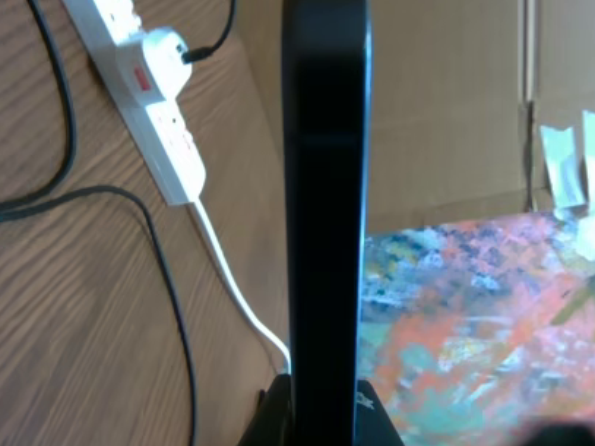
- closer: the point at 18,354 or the point at 415,269: The point at 18,354
- distance from camera to the point at 446,277: 100.4 cm
- distance the point at 18,354 to the point at 456,402: 120.8 cm
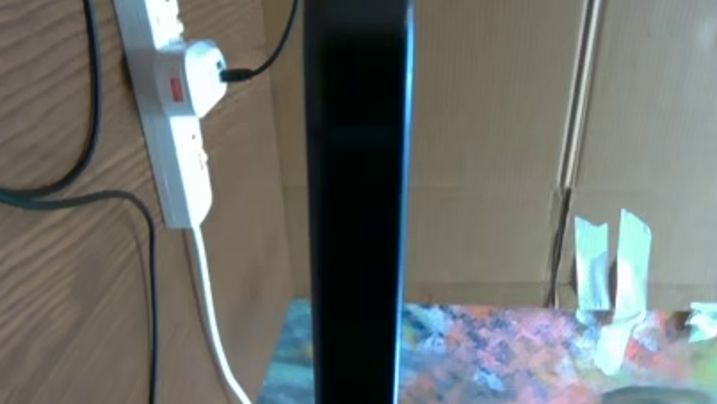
- closer: the point at 538,93 or the point at 563,305: The point at 538,93
- distance from camera to the point at 511,202: 89.6 cm
- distance the point at 281,210 to the point at 563,305: 49.7 cm
